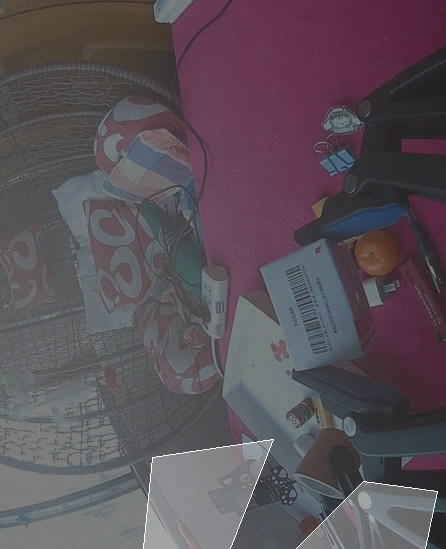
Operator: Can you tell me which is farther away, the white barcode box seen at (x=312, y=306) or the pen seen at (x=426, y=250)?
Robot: the pen
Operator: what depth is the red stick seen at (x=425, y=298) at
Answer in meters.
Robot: 0.179 meters
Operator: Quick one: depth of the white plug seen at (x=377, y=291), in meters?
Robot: 0.207 meters
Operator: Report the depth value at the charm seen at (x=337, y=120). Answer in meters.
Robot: 0.200 meters
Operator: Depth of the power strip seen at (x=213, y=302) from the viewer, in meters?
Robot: 0.450 meters
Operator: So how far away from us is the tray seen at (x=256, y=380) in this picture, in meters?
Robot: 0.450 meters
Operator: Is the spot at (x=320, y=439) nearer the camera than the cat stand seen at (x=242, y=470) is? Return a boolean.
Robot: true
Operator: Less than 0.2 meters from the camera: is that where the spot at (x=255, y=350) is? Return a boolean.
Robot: false
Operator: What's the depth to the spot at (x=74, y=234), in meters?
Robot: 0.882 meters
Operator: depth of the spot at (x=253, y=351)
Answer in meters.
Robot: 0.434 meters
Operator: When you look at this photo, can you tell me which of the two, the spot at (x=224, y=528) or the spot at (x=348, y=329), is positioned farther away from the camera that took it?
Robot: the spot at (x=224, y=528)
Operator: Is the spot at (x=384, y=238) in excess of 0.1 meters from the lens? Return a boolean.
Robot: true
